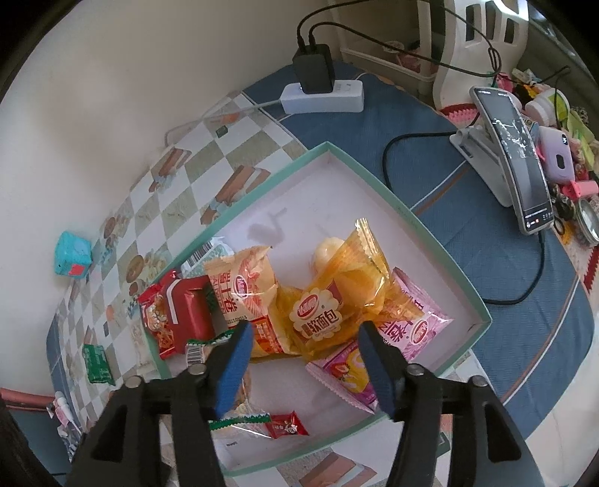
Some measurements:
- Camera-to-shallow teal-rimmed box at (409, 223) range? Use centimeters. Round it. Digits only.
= 18
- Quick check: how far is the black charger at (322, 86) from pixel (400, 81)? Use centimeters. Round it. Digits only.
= 17
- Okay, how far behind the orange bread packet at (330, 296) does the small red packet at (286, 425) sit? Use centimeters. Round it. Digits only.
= 3
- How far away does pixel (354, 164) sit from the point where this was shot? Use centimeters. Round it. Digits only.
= 20
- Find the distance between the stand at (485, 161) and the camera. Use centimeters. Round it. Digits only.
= 19
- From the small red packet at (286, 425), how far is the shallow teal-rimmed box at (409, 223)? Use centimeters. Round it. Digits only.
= 21
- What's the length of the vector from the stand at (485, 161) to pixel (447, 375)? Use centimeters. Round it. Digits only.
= 24
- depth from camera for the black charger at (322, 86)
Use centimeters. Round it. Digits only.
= 23
